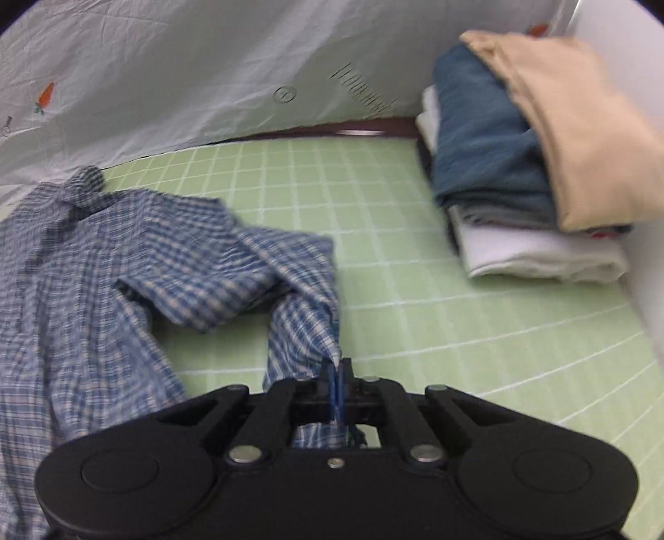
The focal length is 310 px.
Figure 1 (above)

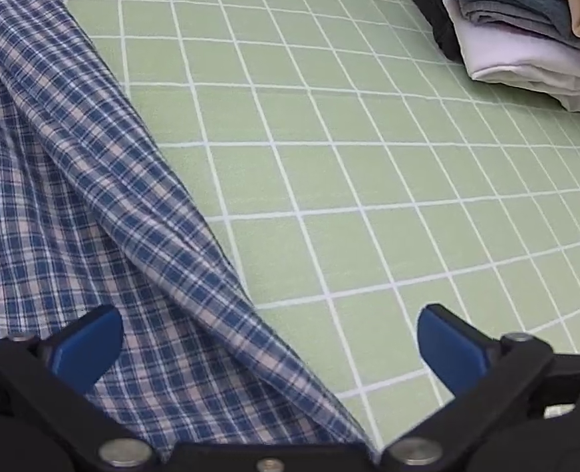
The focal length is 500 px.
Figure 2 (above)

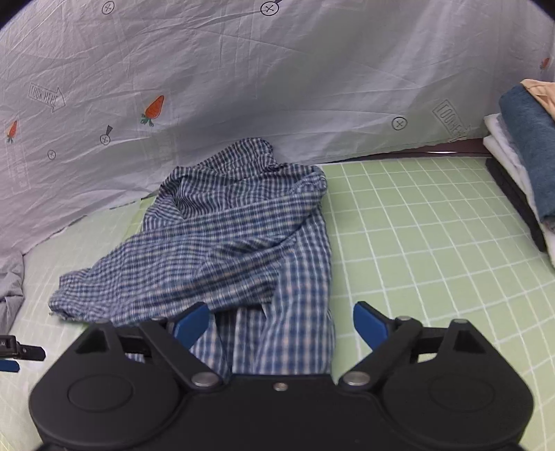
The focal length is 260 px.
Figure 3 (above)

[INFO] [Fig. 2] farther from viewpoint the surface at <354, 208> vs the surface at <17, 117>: The surface at <354, 208>.
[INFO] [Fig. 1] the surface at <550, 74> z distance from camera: 18.3 cm.
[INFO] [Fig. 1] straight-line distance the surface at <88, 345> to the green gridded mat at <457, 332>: 31.4 cm.
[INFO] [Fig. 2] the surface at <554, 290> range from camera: 28.2 cm.
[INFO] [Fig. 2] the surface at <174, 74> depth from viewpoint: 27.3 cm.
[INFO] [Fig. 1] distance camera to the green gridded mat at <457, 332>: 24.3 cm.
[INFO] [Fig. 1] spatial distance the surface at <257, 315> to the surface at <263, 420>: 17.8 cm.
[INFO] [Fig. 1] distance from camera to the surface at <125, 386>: 18.5 cm.
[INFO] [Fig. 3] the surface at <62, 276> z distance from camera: 32.5 cm.
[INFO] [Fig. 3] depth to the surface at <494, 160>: 35.7 cm.
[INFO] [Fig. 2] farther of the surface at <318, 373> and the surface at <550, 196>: The surface at <550, 196>.
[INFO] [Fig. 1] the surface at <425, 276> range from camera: 27.9 cm.
